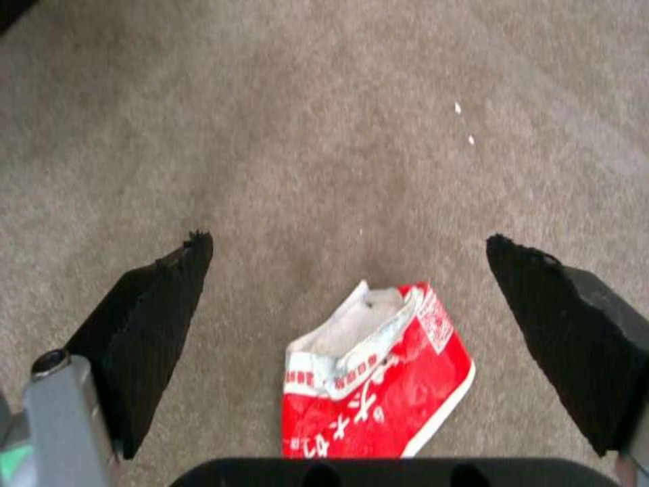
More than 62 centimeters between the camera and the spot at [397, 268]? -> no
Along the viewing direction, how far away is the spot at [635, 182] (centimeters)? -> approx. 39.0 centimeters
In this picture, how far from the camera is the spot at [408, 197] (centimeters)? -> approx. 32.5 centimeters
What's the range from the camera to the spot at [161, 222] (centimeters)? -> approx. 27.3 centimeters
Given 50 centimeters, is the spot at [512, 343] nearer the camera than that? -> yes
